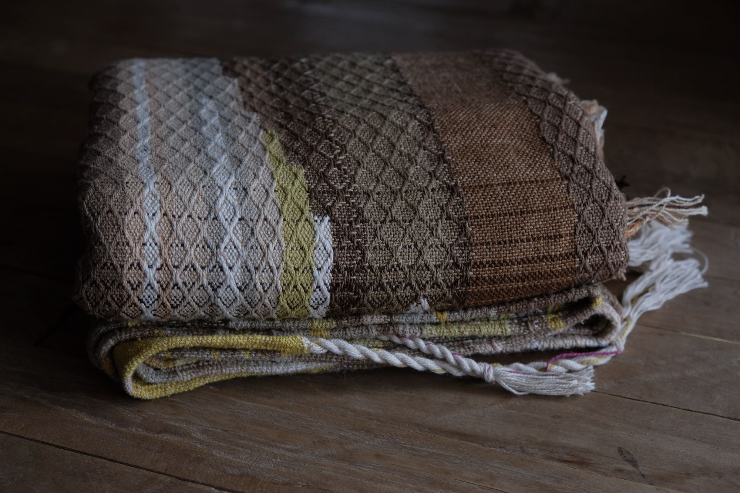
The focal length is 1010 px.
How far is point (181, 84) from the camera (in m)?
0.65
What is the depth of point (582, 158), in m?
0.59
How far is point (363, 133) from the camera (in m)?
0.60
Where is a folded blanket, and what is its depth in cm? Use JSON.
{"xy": [361, 219], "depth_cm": 56.2}
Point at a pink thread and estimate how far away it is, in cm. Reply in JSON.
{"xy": [580, 354], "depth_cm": 60.9}
